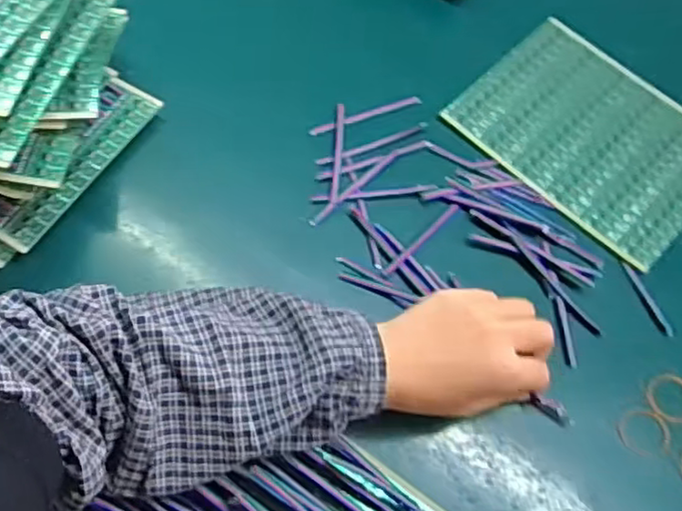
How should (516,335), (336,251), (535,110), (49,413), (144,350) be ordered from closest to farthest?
(49,413) < (144,350) < (516,335) < (336,251) < (535,110)

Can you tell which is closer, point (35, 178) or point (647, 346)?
point (35, 178)

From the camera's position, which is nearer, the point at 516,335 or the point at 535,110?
the point at 516,335

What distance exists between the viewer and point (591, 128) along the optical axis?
0.627 meters

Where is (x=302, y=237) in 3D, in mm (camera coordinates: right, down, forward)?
(-33, -13, 511)

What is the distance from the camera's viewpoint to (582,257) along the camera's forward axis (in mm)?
556

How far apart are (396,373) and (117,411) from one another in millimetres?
165

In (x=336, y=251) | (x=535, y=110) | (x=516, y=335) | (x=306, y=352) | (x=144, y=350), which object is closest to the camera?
(x=144, y=350)

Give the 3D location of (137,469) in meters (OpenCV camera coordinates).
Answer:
(-0.115, 0.121, 0.356)

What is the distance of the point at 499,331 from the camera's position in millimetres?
428

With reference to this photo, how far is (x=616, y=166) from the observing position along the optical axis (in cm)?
61.2

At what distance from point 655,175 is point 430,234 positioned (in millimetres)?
206

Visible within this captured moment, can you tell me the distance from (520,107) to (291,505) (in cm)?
39.4

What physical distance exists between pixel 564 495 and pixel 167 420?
0.883 feet

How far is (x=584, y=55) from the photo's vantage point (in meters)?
0.667

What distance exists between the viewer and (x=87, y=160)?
1.593 ft

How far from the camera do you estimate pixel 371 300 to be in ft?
1.638

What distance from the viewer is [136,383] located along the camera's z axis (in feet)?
1.122

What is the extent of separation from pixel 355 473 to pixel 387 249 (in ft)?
0.559

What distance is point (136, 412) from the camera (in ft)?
1.123

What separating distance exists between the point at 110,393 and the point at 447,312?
207 mm

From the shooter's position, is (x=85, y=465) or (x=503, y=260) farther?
(x=503, y=260)

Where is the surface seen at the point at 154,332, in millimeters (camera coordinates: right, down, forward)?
(-106, 44, 359)
